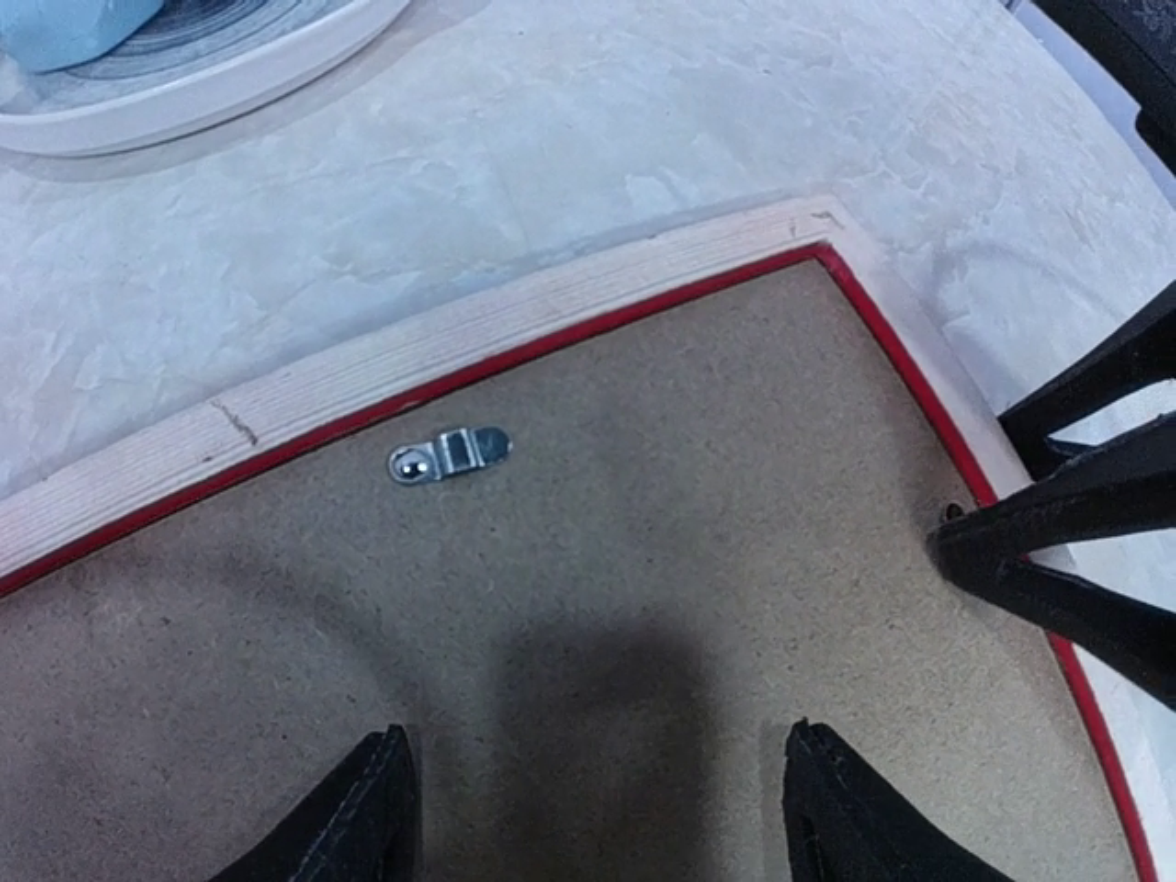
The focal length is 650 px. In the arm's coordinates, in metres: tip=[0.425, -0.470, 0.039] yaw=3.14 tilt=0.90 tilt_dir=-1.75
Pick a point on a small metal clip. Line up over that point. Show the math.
Small metal clip: pixel (460, 451)
Spot straight below the gripper: (577, 757)
Error right in the image ≈ -0.023 m
Error up in the image ≈ 0.058 m
Image right, in the arm's axes = (cos(yaw), sin(yaw)) = (cos(3.14), sin(3.14)) = (-1.000, 0.002)
Image up, in the arm's axes = (-sin(yaw), cos(yaw)) = (-0.002, -1.000)
Move = error right · image right + error up · image up = -0.023 · (-1.000, 0.002) + 0.058 · (-0.002, -1.000) = (0.023, -0.058) m
Target = tip + move = (0.425, -0.470) + (0.023, -0.058) = (0.448, -0.528) m
Length of the move = √(0.023² + (-0.058)²) = 0.062 m
Lined up to begin with (within 0.02 m)? 0.062 ≥ 0.02, so no
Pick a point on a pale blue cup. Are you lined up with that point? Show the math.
Pale blue cup: pixel (96, 28)
Spot straight below the gripper: (577, 757)
Error right in the image ≈ -0.160 m
Error up in the image ≈ 0.189 m
Image right, in the arm's axes = (cos(yaw), sin(yaw)) = (cos(3.14), sin(3.14)) = (-1.000, 0.002)
Image up, in the arm's axes = (-sin(yaw), cos(yaw)) = (-0.002, -1.000)
Move = error right · image right + error up · image up = -0.160 · (-1.000, 0.002) + 0.189 · (-0.002, -1.000) = (0.160, -0.189) m
Target = tip + move = (0.425, -0.470) + (0.160, -0.189) = (0.585, -0.659) m
Length of the move = √(0.160² + (-0.189)²) = 0.248 m
Lined up (within 0.02 m)? 0.248 ≥ 0.02, so no
